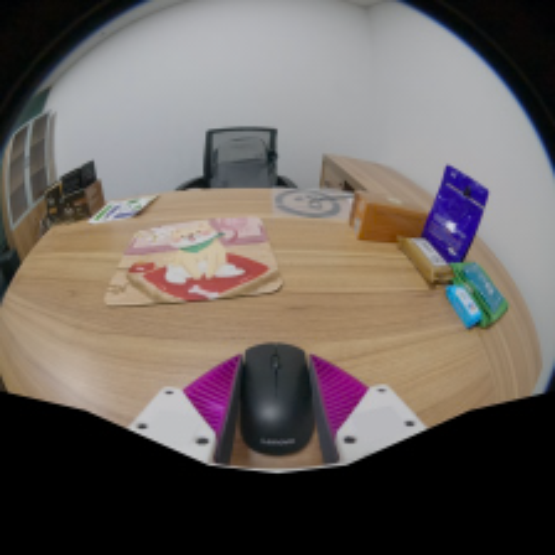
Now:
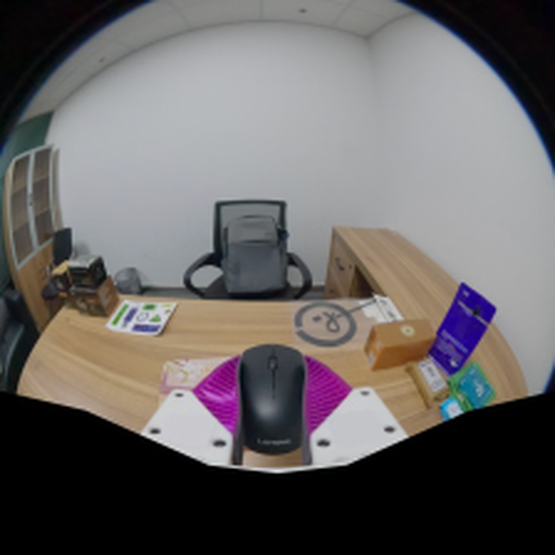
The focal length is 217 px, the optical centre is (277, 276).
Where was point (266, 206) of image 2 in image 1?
[256, 133]
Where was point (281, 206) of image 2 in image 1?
[271, 133]
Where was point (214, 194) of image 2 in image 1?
[206, 125]
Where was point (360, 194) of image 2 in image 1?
[353, 132]
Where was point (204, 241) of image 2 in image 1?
[195, 173]
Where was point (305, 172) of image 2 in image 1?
[298, 107]
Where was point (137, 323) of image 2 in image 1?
[119, 213]
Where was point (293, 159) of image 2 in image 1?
[286, 96]
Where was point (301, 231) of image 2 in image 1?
[292, 163]
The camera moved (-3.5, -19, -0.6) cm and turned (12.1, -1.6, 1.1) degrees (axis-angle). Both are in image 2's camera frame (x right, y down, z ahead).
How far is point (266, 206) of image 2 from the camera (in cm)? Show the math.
Match in image 1: (256, 133)
Lens distortion: too large to triangulate
Estimated depth ≈ 122.3 cm
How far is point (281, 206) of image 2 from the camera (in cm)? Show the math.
Match in image 1: (271, 133)
Lens distortion: too large to triangulate
Estimated depth ≈ 122.5 cm
